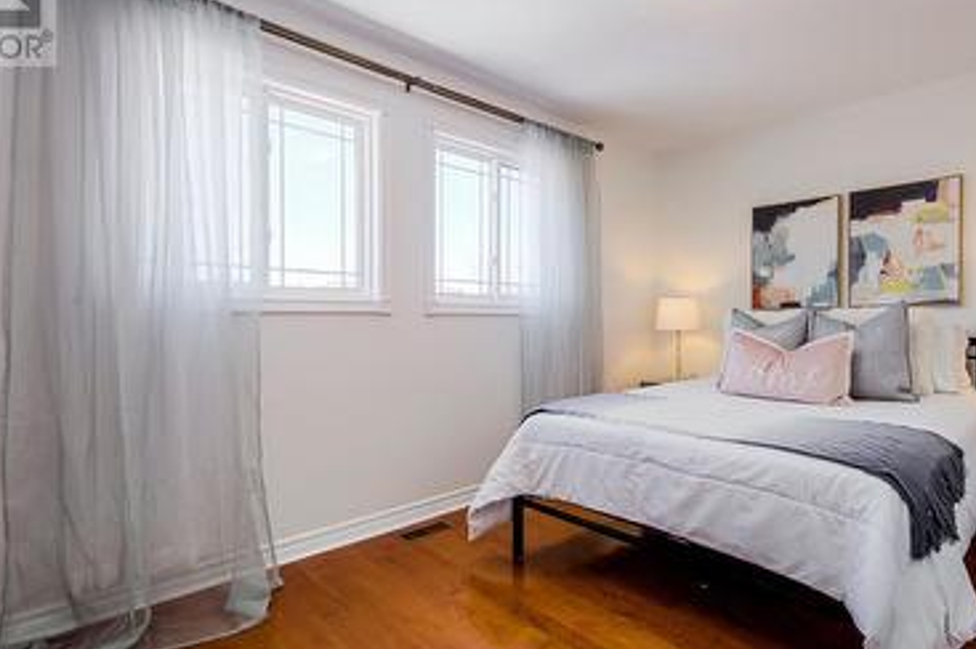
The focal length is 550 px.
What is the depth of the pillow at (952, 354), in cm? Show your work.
Endpoints: (948, 323), (954, 392)
Real span ~ 34.2 cm
Span in the image = sqrt((954 - 948)**2 + (392 - 323)**2) = 69 px
Depth = focal length * real span / span in the image = 550 * 34.2 / 69 = 272.6 cm
